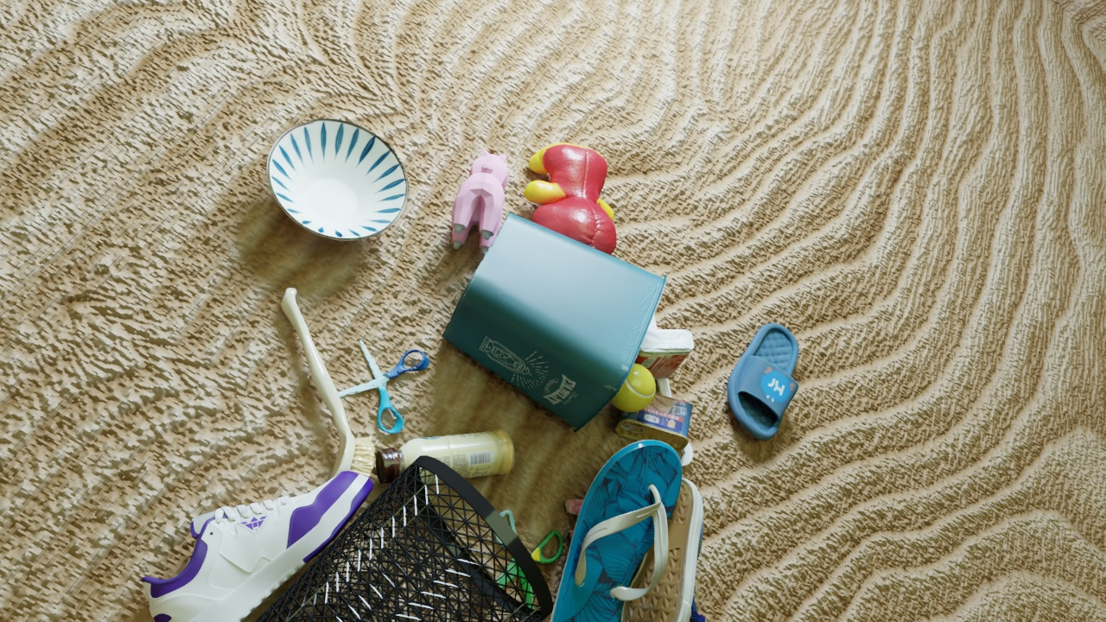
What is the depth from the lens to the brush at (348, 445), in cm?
93.2
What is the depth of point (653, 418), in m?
1.070
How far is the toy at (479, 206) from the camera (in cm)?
110.2
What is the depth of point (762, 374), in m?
1.194
